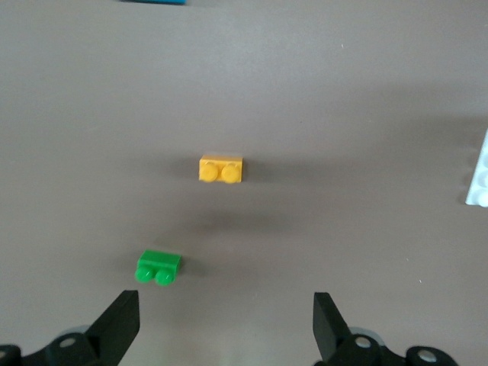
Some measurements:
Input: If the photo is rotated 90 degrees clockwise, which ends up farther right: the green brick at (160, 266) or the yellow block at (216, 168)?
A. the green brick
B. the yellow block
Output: B. the yellow block
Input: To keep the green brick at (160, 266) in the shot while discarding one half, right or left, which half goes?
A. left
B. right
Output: B. right
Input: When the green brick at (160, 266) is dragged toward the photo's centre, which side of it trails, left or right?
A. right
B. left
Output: B. left
